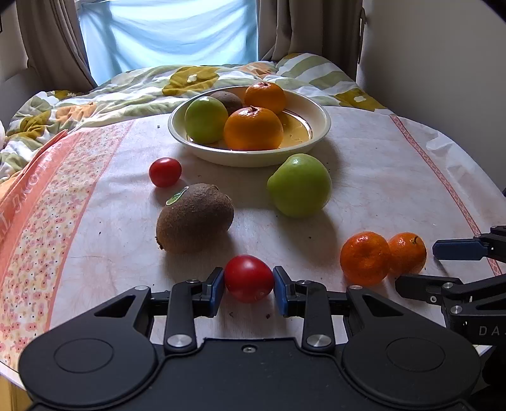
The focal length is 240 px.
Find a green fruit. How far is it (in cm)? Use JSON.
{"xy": [299, 187], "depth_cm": 17.8}
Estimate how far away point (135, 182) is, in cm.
24.2
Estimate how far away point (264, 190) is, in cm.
22.8
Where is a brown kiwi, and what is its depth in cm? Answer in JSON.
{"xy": [188, 224], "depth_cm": 16.1}
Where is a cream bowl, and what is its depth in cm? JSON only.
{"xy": [317, 117], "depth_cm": 28.3}
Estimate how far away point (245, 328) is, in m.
0.146
